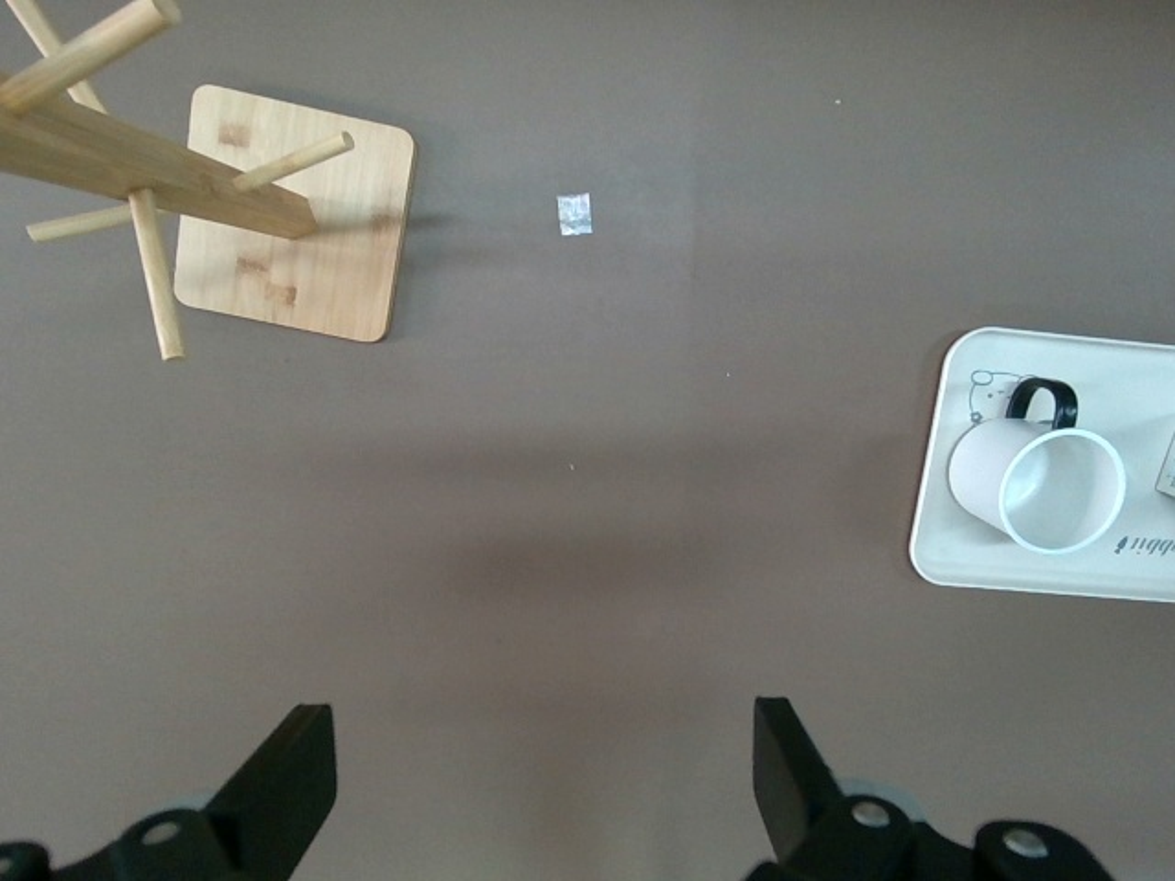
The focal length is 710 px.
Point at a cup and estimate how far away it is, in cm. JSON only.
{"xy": [1047, 481], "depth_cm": 59.7}
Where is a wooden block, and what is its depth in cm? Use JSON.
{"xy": [324, 283], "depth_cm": 54.4}
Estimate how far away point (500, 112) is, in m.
0.53
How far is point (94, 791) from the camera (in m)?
0.63
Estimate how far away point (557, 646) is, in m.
0.61
